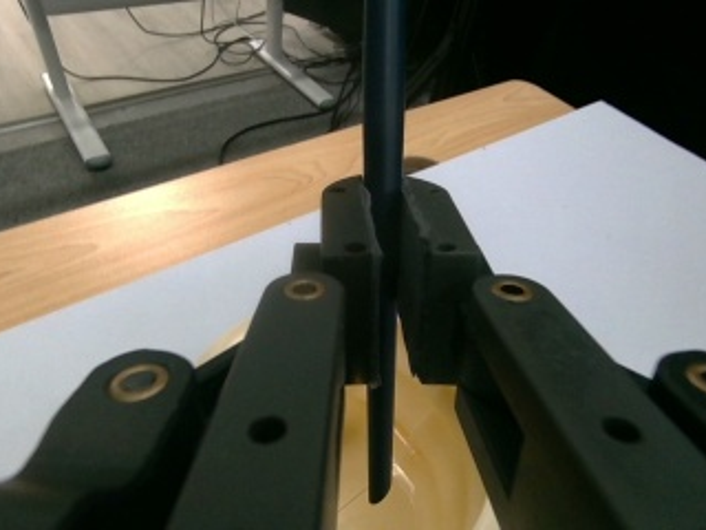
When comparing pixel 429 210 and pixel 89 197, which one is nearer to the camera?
pixel 429 210

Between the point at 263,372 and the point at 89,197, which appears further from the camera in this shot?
the point at 89,197

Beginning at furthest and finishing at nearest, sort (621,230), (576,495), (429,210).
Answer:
1. (621,230)
2. (429,210)
3. (576,495)

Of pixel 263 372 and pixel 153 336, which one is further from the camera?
pixel 153 336

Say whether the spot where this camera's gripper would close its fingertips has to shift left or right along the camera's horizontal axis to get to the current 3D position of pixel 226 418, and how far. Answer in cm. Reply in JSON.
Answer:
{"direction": "left", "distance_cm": 1.9}

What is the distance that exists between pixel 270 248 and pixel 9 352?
0.477ft

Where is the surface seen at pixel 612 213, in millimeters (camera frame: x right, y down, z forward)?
(207, -41, 381)

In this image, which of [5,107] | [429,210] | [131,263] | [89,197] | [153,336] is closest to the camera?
[429,210]

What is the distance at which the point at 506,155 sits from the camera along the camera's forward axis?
417 millimetres

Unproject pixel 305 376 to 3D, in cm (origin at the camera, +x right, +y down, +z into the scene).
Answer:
(-0.6, 1.4, 6.1)

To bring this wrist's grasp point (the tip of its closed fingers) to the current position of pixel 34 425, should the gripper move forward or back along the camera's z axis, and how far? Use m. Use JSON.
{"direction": "forward", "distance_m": 0.103}

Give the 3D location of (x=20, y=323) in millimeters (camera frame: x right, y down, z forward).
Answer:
(-184, 32, 263)

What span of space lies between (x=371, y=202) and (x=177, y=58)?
197.6cm

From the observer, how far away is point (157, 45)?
72.87 inches

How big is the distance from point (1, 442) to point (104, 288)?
104 millimetres

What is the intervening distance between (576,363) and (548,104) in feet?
1.802

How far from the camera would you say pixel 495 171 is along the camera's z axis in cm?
39.8

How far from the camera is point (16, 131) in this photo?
1.389 m

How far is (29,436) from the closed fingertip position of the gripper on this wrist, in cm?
19.3

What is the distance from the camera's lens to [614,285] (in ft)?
1.064

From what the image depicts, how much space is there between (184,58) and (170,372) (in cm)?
201.6

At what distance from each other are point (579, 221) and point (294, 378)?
14.16 inches

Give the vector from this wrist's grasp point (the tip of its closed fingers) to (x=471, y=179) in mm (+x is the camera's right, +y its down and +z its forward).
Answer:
(90, -64, 276)

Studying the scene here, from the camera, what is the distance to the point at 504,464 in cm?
7.3

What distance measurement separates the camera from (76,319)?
248 millimetres

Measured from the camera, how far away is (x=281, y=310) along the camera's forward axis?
7.4cm

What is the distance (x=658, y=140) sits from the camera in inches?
18.46
